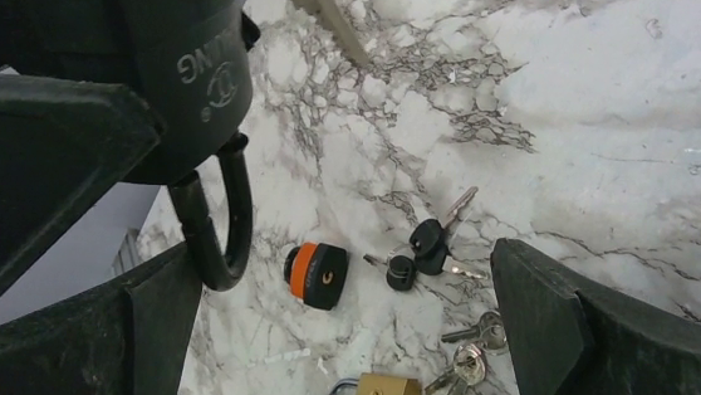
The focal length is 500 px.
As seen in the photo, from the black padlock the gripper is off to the right.
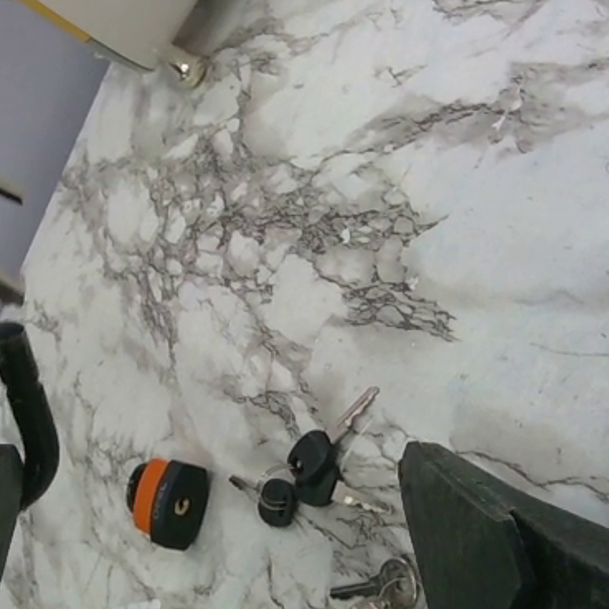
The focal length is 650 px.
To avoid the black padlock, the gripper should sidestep right.
